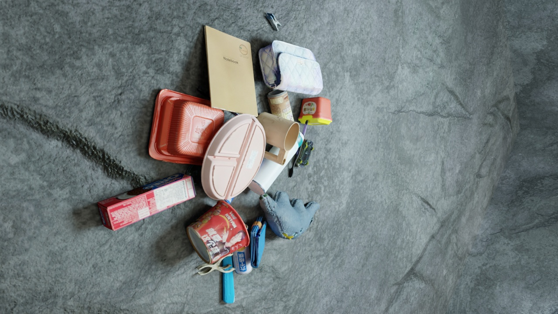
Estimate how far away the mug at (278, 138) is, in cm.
110.0
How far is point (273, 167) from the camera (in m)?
1.123
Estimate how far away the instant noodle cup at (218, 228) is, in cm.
99.9
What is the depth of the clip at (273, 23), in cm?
110.1
